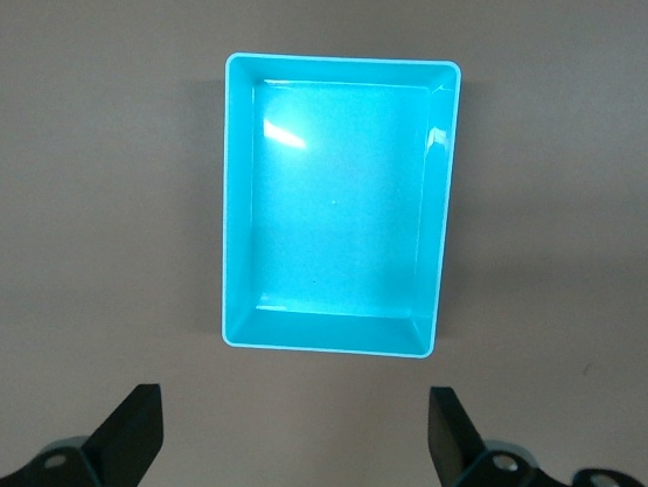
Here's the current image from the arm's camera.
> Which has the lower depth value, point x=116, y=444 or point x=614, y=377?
point x=116, y=444
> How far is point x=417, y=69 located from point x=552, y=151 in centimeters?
21.8 cm
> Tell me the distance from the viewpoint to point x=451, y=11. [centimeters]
53.9 cm
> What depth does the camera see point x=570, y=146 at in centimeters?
56.4 cm
